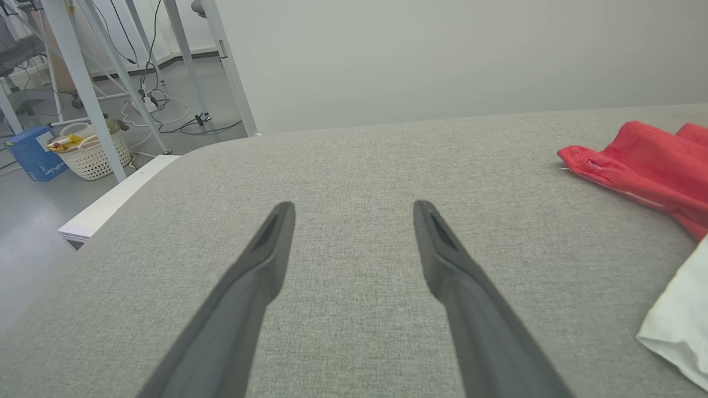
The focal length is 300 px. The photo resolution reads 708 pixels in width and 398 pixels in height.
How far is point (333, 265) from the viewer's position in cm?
22.5

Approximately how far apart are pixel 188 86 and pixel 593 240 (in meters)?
2.471

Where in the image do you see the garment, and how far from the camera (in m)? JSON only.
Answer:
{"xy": [653, 163], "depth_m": 0.244}

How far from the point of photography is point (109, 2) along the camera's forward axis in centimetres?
198.4

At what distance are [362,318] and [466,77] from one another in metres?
0.559

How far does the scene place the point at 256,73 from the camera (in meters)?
0.625

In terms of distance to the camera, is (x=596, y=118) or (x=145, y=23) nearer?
(x=596, y=118)

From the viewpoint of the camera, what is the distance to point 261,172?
1.126ft

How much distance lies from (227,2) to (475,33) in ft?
1.536

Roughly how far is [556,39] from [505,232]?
509 mm

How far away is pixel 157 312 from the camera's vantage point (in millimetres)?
212

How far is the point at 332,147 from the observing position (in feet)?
1.222

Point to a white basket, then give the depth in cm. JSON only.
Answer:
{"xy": [93, 154], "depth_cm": 107.3}

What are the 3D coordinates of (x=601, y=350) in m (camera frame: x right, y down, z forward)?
(0.135, 0.083, 0.164)

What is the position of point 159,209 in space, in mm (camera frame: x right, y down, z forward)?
(-216, 12, 320)

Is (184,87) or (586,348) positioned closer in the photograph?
(586,348)

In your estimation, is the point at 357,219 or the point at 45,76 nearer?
the point at 357,219

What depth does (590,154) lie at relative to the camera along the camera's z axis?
10.44 inches

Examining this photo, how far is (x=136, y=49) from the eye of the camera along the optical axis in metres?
2.230

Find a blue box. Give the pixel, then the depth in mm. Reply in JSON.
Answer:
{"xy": [35, 153], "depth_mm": 1117}
